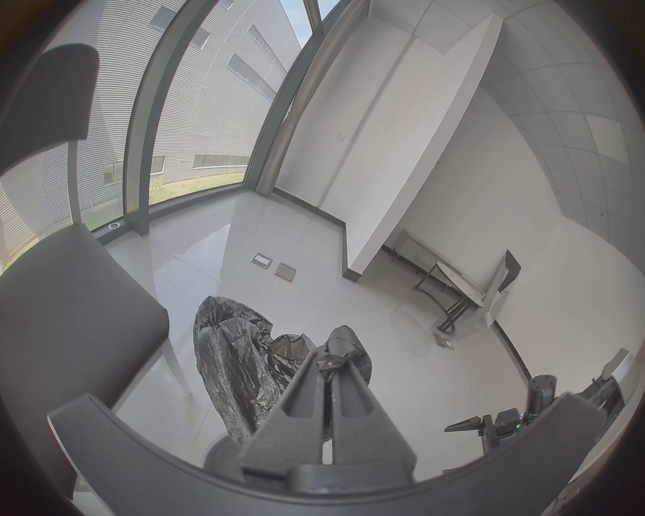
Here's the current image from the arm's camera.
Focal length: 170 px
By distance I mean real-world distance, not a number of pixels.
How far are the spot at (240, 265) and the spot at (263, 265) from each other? 99 mm
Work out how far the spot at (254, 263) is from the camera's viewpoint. 700 mm
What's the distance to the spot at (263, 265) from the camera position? 713 mm
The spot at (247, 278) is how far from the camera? 646 mm
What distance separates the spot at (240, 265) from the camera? 664 mm
